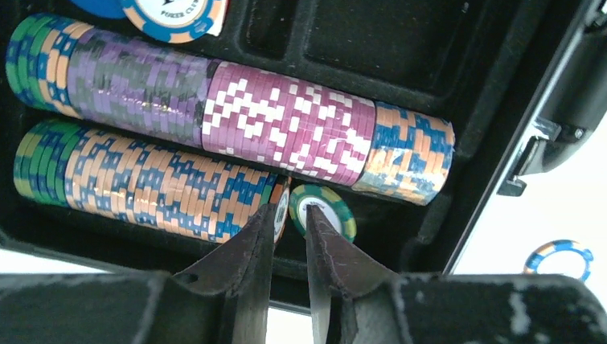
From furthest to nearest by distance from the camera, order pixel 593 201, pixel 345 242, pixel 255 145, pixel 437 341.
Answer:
1. pixel 593 201
2. pixel 255 145
3. pixel 345 242
4. pixel 437 341

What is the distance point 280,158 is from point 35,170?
107mm

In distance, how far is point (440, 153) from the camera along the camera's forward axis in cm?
14.3

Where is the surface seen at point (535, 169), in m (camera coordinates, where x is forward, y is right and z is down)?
(0.159, 0.105, -0.001)

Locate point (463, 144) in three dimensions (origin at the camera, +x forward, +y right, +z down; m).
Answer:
(0.150, 0.069, -0.012)

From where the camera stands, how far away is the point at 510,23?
5.35 inches

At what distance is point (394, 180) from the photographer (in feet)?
0.477

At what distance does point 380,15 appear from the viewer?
15.4 cm

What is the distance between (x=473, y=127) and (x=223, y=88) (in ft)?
0.350

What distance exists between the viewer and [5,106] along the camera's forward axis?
0.146 metres

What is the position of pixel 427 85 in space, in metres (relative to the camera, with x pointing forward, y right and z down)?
(0.162, 0.058, -0.040)

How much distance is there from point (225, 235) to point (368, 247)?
0.260 ft

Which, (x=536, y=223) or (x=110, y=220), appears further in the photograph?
(x=536, y=223)

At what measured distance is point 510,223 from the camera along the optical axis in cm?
20.6

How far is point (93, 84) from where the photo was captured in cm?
13.0

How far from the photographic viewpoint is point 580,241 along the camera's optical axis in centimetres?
21.1

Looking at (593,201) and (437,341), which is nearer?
(437,341)

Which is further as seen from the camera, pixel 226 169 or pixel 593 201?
pixel 593 201

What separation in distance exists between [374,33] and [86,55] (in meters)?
0.120

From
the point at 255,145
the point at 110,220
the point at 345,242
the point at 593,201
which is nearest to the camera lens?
the point at 345,242

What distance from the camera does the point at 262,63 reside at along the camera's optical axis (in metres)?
0.146

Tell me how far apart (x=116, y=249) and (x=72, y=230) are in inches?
1.01

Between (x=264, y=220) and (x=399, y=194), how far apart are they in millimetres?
64
